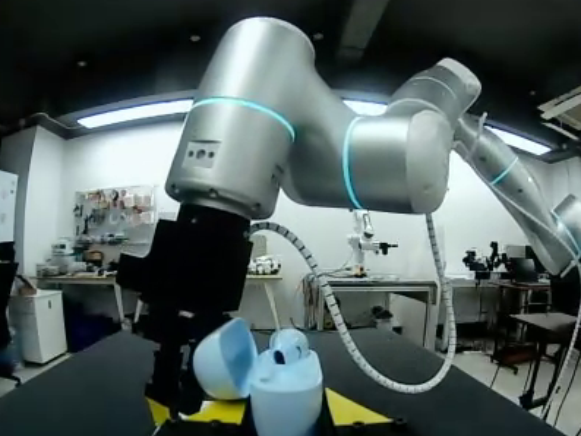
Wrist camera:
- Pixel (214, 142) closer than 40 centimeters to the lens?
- Yes
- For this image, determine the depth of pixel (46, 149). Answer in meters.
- 2.876 meters
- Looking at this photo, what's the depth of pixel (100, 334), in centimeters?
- 232.9 centimeters
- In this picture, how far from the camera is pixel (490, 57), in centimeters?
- 264.6 centimeters
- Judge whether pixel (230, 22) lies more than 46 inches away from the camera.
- Yes
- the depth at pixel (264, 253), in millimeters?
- 3104 millimeters
